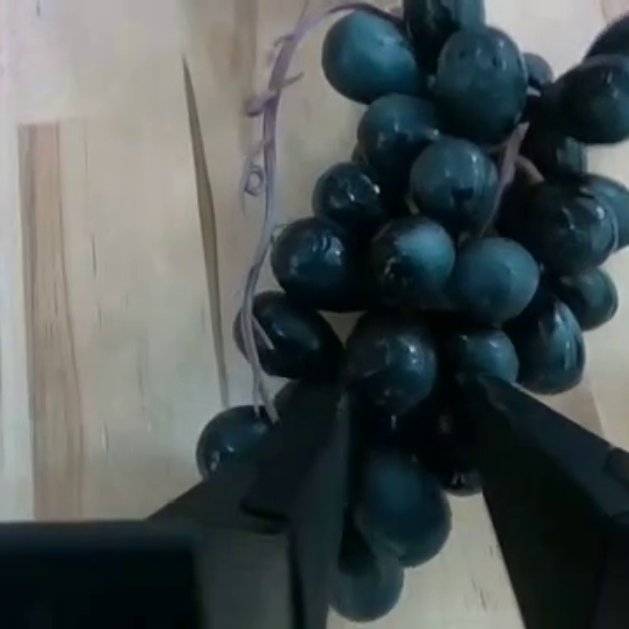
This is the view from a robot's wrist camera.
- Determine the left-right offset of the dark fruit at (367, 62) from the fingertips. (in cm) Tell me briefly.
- I'd say 1.0 cm to the left.
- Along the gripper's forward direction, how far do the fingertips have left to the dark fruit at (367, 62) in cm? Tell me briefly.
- Something like 2.9 cm.
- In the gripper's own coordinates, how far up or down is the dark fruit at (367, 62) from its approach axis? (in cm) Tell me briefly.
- Move 6.2 cm up.
